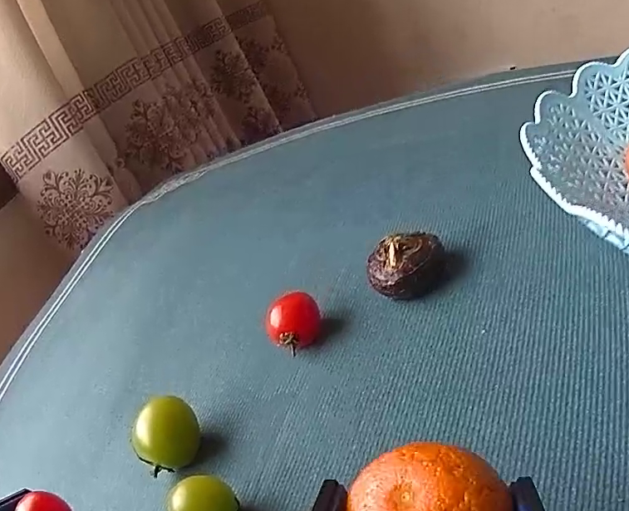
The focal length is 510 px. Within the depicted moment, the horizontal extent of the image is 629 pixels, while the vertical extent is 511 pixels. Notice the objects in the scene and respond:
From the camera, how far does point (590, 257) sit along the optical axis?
218mm

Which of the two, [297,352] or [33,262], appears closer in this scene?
[297,352]

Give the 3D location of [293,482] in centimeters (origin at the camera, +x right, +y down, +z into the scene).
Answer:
(-1.1, 9.2, 19.7)

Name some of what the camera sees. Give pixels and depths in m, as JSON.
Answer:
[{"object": "dark fruit", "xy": [405, 265], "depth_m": 0.244}]

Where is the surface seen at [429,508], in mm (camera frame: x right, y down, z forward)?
(22, 51, 92)

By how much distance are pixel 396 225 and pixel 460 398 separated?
0.479ft

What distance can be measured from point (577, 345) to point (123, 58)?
837 millimetres

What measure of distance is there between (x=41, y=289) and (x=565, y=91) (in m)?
0.765

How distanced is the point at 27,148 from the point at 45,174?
0.169 ft

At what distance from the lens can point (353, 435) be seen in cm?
20.2

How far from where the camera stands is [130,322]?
38.5 cm

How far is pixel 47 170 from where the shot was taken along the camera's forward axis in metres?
0.703

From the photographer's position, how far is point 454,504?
0.299ft

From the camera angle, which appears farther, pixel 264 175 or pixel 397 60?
pixel 397 60

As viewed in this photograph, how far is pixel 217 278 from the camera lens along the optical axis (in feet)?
1.214

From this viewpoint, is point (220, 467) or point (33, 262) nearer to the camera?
point (220, 467)

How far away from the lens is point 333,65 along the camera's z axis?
1461 mm

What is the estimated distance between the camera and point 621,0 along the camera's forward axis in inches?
42.00
